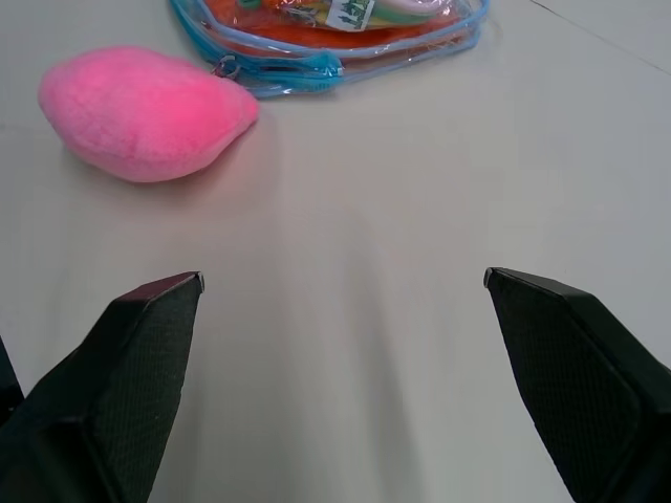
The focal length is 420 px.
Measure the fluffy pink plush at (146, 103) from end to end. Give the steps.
Real size ≈ 5.8 cm
Endpoints: (115, 175), (168, 56)
Apparent size = √((168 - 115)² + (175 - 56)²) = 130 px
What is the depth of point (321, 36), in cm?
24.5
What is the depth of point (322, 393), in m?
0.172
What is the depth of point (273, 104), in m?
0.251
